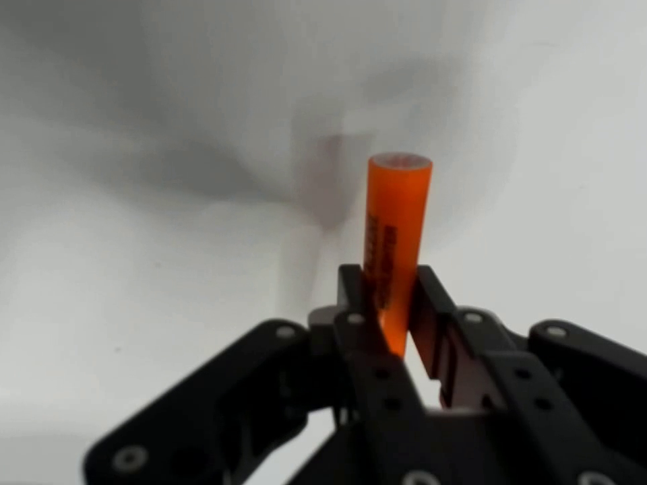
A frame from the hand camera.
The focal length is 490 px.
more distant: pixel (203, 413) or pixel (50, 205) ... pixel (50, 205)
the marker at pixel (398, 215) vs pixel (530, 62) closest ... marker at pixel (398, 215)
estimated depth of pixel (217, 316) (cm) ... 22.2
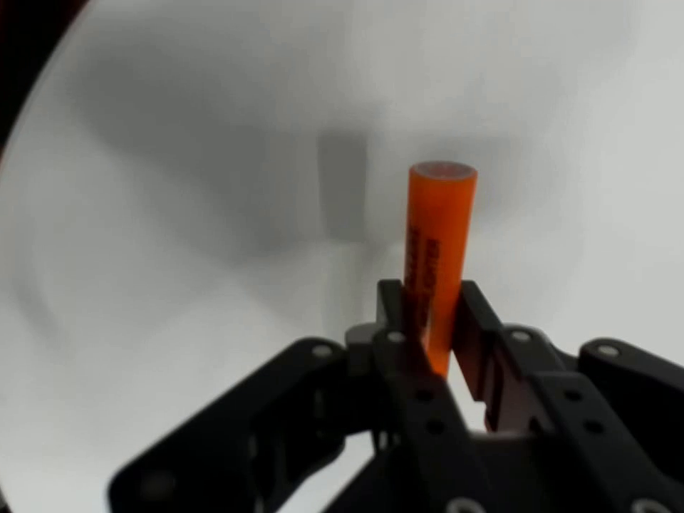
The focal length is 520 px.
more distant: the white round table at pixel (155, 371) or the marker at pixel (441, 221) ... white round table
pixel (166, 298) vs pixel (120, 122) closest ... pixel (120, 122)
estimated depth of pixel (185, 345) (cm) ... 23.8
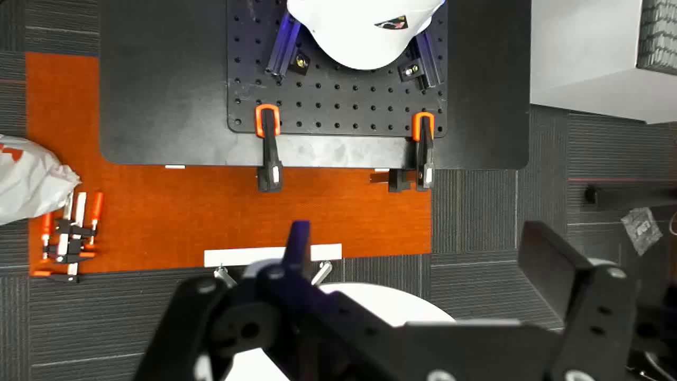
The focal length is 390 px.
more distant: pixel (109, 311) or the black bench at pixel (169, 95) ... pixel (109, 311)
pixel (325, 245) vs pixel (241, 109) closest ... pixel (241, 109)
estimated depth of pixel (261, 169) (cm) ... 50.3
